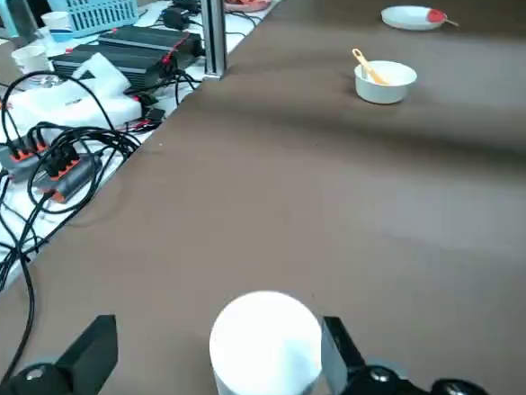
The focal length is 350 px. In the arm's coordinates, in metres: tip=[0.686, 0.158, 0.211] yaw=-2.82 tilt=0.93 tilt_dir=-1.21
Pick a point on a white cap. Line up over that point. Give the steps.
White cap: at (265, 347)
Spot straight below the gripper: (226, 348)
Offset right in the image ≈ 0.020 m
Offset up in the image ≈ 0.001 m
Image right, in the arm's axes = (cos(yaw), sin(yaw)) = (cos(-2.82), sin(-2.82)) = (-0.949, -0.316)
Image up, in the arm's axes = (-sin(yaw), cos(yaw)) = (0.316, -0.949)
Move = offset right * image right + offset up * image up = 0.020 * (-0.949, -0.316) + 0.001 * (0.316, -0.949) = (-0.019, -0.007) m
New position = tip + move = (0.686, 0.158) + (-0.019, -0.007) = (0.667, 0.151) m
Length of the move = sqrt((-0.019)^2 + (-0.007)^2) = 0.02025 m
Lined up before the move (within 0.02 m)? 0.02025 >= 0.02, so no
